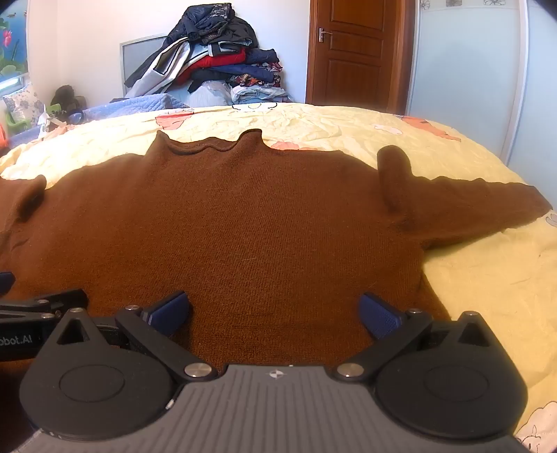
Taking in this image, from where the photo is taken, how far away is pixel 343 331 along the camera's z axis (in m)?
0.127

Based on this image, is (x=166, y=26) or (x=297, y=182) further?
(x=166, y=26)

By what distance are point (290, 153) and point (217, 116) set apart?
273 mm

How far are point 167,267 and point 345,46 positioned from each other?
8.188ft

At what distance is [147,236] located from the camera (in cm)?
18.7

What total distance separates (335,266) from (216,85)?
1897 mm

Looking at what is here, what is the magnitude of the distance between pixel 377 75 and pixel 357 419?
2.682m

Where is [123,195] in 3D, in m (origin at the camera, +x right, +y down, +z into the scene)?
(-0.159, -0.039, 0.235)

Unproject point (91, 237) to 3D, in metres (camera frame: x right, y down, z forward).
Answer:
(-0.159, 0.003, 0.184)

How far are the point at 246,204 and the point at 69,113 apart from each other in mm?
1131

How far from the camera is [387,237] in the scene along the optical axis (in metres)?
0.180

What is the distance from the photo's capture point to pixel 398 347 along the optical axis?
65 millimetres

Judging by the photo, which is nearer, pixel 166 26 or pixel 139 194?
pixel 139 194

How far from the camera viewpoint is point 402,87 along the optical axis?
113.3cm

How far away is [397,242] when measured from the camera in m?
0.174

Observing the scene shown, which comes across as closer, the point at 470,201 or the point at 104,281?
the point at 104,281

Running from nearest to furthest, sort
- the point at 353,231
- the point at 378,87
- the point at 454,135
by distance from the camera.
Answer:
the point at 353,231 → the point at 454,135 → the point at 378,87

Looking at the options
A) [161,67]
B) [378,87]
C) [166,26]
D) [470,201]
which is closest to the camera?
[470,201]

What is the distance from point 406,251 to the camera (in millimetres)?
165

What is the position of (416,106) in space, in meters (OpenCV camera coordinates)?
(0.739, -0.667, 1.101)

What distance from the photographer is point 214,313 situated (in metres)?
0.136

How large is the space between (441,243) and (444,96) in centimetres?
110.1

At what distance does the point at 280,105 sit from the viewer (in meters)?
0.561
